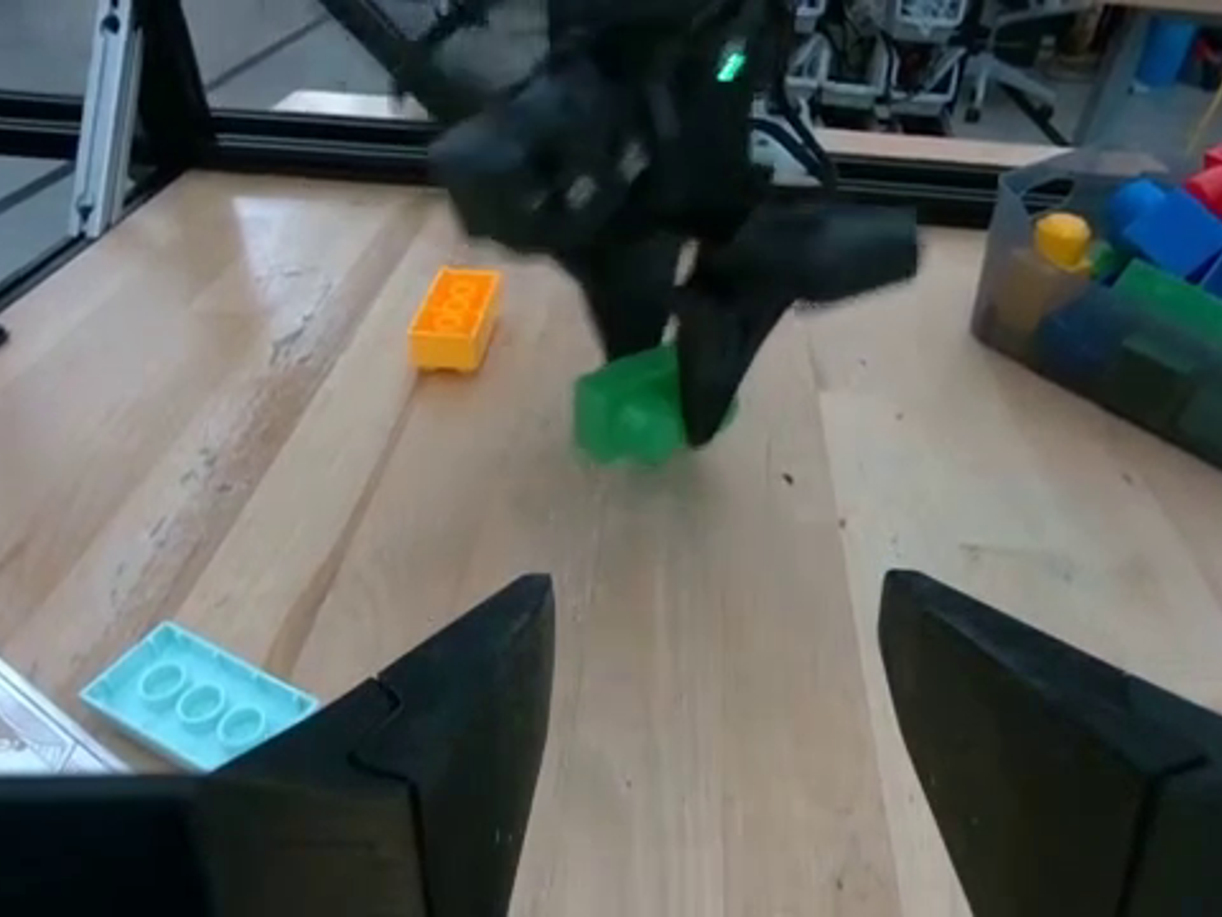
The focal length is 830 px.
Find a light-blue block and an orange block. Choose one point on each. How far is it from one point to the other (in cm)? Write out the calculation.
Light-blue block: pixel (192, 701), depth ≈ 24.4 cm
Orange block: pixel (454, 322), depth ≈ 39.5 cm
Difference in the image plane ≈ 14.6 cm
Depth difference = 39.5 − 24.4 = 15.1 cm
Distance = √(difference in the image plane² + depth difference²) = √(14.6² + 15.1²) = 21.0 cm
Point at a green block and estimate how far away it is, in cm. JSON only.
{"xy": [1187, 306], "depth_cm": 36.1}
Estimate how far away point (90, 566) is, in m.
0.293
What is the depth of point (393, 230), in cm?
51.2
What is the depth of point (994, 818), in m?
0.078
